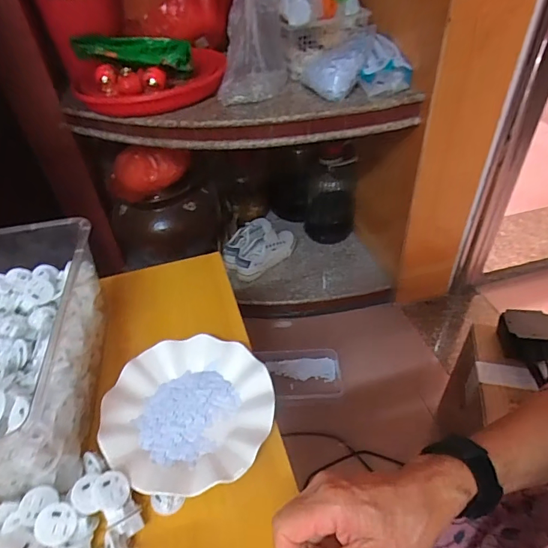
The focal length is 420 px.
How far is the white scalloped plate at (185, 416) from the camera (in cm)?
45.7
